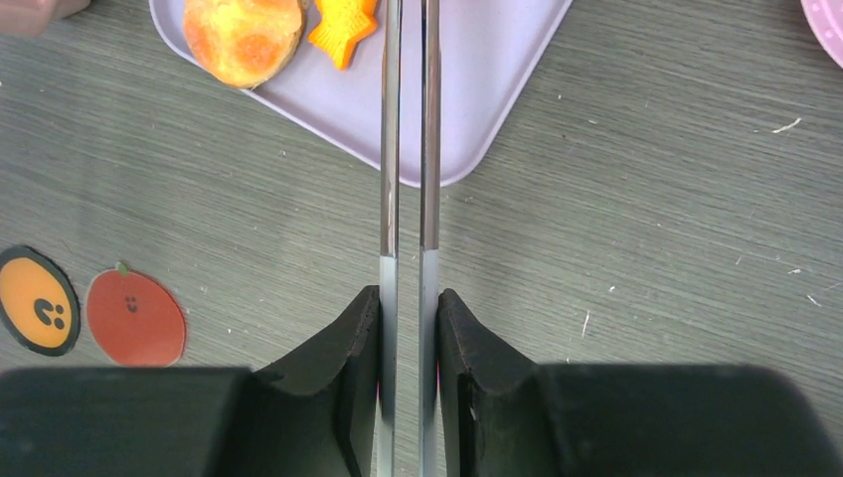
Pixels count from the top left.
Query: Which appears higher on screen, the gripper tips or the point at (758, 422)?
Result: The gripper tips
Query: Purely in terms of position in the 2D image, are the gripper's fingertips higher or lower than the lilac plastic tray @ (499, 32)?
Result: Lower
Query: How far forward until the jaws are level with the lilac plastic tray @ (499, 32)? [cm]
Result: 14.5 cm
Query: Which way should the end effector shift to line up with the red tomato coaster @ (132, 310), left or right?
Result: Left
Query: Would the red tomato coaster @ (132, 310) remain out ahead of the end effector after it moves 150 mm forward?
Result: No
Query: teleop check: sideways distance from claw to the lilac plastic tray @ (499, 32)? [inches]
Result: Right 1.8 in
